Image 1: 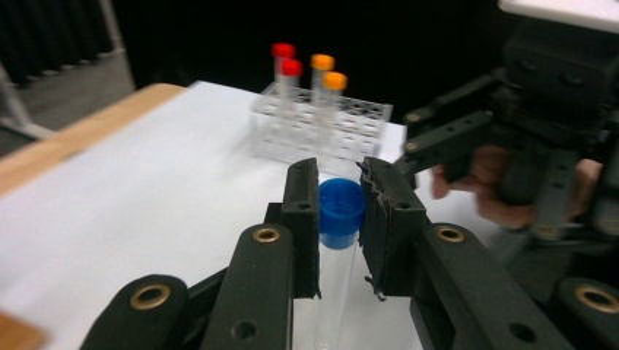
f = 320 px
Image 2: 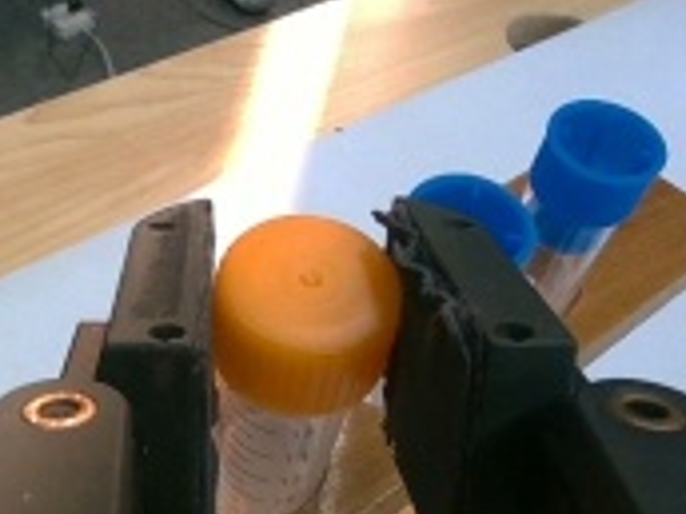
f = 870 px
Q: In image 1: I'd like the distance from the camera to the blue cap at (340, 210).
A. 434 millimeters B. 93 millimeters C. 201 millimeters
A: B. 93 millimeters
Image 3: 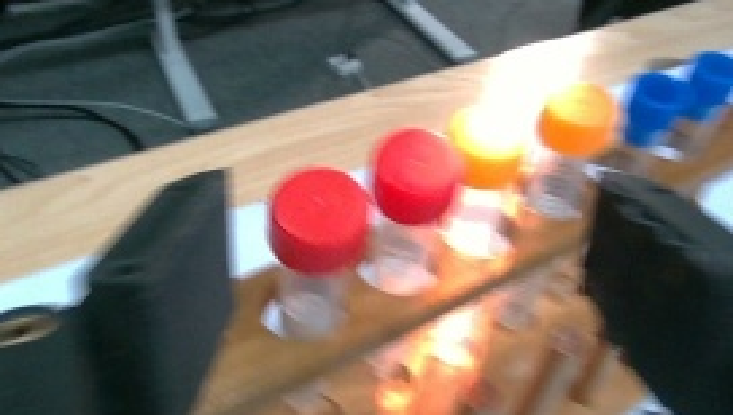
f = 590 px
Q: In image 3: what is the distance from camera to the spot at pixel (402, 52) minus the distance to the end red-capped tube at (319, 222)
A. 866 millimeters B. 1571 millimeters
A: B. 1571 millimeters
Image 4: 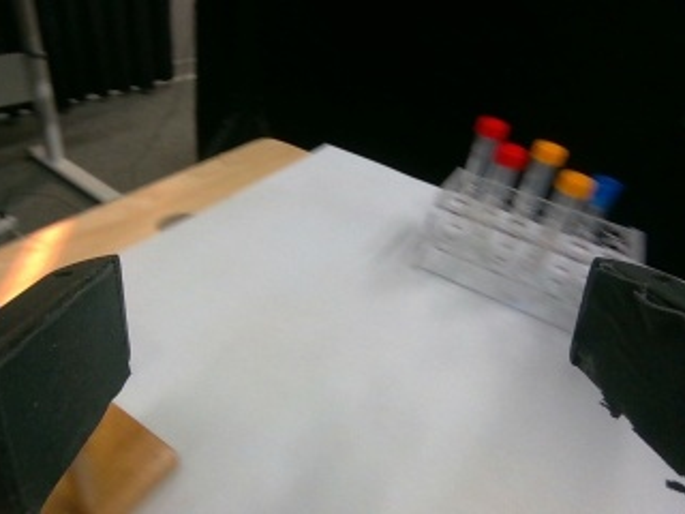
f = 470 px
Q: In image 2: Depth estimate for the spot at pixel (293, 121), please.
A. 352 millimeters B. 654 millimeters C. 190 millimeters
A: A. 352 millimeters
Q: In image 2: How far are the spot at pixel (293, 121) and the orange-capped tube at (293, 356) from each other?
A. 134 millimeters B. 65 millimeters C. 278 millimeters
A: C. 278 millimeters
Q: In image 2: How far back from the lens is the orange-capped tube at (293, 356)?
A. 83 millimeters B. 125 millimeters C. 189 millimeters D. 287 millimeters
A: A. 83 millimeters
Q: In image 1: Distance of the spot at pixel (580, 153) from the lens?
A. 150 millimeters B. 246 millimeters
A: A. 150 millimeters
